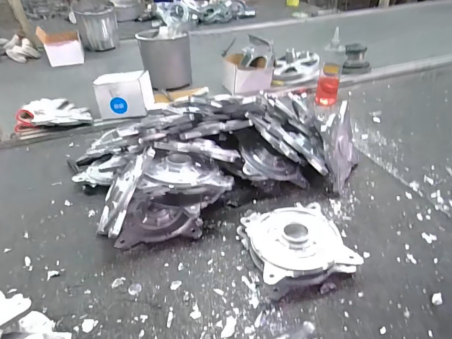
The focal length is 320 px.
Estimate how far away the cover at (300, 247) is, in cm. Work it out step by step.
Endpoints: (237, 229), (363, 263)
Physical size ≈ 21.5 cm
Size in the image = √((363 - 237)² + (263 - 229)²) = 131 px
Distance = focal length · physical size / size in the image = 320 · 21.5 / 131 = 52.5 cm
